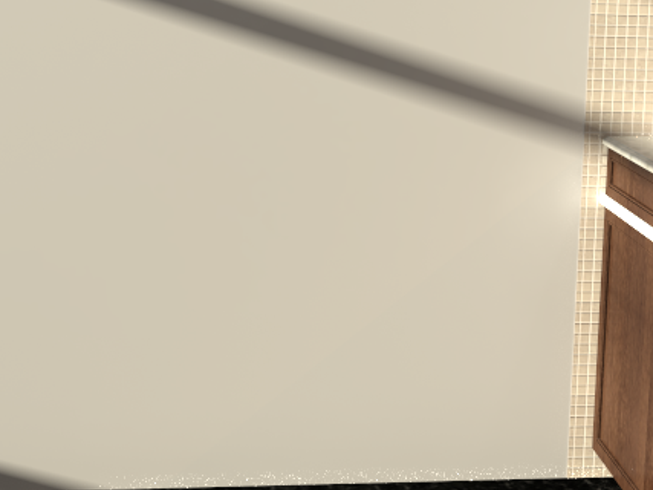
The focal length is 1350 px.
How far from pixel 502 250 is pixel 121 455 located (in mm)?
1301

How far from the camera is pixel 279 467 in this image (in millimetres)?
4282

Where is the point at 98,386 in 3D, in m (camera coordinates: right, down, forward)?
(-0.67, 0.41, 4.16)

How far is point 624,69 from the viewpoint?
13.4 ft

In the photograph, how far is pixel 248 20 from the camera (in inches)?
155

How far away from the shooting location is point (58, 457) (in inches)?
166

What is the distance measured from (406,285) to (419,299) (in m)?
0.06

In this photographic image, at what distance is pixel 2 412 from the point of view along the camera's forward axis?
4.16 m

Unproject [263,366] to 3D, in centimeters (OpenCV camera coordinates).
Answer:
(-19, 36, 420)

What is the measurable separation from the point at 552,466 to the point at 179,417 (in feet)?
3.87

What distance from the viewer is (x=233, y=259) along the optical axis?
411 cm

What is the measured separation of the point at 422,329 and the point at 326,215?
47 cm

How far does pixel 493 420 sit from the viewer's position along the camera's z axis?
431 centimetres

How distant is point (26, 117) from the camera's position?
156 inches

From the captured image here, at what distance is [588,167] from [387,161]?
626 mm

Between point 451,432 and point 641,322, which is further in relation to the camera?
point 451,432

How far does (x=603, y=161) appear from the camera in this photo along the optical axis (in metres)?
4.14

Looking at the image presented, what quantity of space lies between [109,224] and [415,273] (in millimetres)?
930

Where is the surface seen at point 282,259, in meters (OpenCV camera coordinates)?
(-0.13, 0.04, 4.13)

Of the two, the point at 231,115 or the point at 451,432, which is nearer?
the point at 231,115

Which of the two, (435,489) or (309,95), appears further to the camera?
(435,489)
